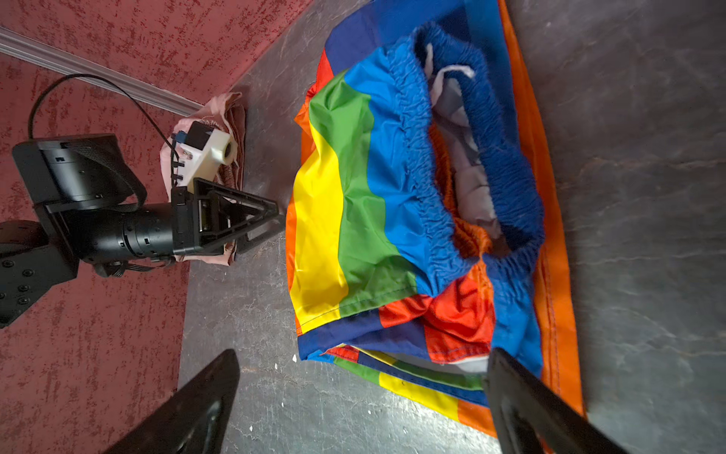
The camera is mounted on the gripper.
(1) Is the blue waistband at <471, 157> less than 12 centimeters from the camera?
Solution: no
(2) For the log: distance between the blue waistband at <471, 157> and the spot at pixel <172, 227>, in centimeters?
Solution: Roughly 27 centimeters in a straight line.
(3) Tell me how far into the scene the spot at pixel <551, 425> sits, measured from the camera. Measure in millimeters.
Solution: It's 64 millimeters away.
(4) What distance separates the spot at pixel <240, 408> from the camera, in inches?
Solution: 16 inches.
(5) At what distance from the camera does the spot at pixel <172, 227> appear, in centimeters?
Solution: Estimated at 24 centimeters.
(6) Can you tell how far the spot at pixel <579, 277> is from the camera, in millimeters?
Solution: Its depth is about 146 millimeters.
